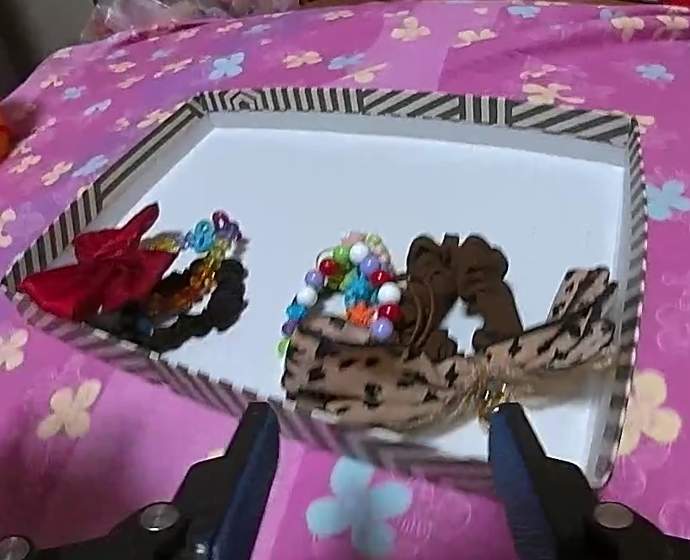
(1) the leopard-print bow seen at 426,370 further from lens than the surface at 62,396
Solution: No.
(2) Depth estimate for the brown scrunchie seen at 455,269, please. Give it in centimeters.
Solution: Close to 22.4 cm.
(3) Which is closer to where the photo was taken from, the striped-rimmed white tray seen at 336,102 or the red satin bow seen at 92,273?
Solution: The red satin bow is the nearer one.
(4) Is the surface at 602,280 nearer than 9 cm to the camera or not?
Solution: No.
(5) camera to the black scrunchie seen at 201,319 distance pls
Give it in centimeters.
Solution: The camera is 25.3 cm from the black scrunchie seen at 201,319.
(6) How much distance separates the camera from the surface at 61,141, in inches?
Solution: About 19.9 in.
